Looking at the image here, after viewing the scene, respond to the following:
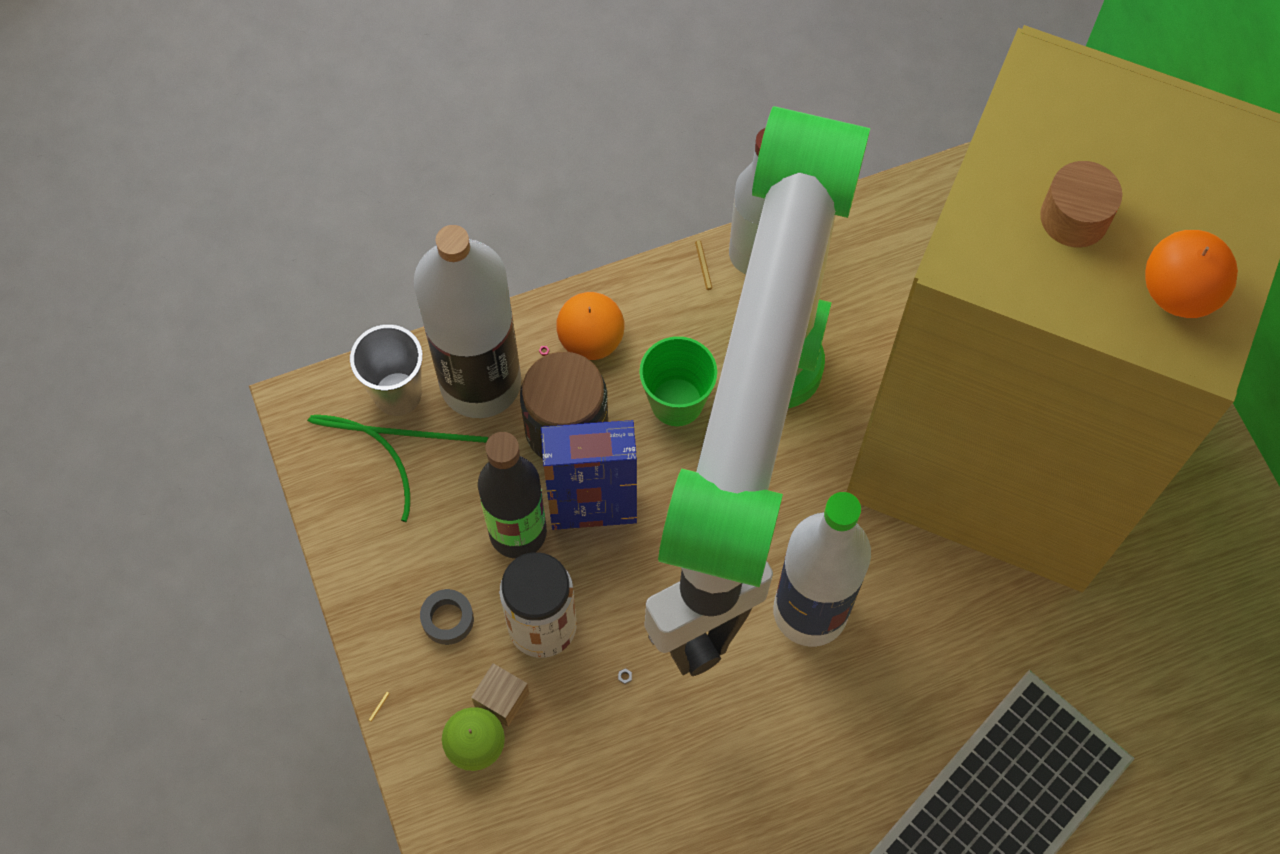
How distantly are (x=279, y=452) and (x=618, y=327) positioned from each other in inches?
14.95

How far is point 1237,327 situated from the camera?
4.440 feet

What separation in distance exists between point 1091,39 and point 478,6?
137.3cm

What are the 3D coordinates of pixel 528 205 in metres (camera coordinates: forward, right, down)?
(2.837, -0.181, -0.360)

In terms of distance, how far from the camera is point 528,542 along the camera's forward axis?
5.752 feet

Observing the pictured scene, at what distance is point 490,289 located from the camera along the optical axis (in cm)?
163.2

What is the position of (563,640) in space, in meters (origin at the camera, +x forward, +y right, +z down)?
(1.718, -0.075, 0.210)

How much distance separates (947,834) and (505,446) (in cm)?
56.3

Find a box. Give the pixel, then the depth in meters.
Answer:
(590, 474), 1.665 meters

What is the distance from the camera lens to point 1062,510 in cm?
162.5

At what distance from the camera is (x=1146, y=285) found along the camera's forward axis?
1.35 metres

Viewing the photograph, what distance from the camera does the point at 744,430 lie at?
4.272ft

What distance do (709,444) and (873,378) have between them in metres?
0.59

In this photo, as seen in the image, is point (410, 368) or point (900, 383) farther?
point (410, 368)

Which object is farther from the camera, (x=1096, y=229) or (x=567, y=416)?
(x=567, y=416)

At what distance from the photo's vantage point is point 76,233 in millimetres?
2815

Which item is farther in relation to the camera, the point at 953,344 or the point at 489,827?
the point at 489,827

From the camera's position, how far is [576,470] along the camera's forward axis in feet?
5.42
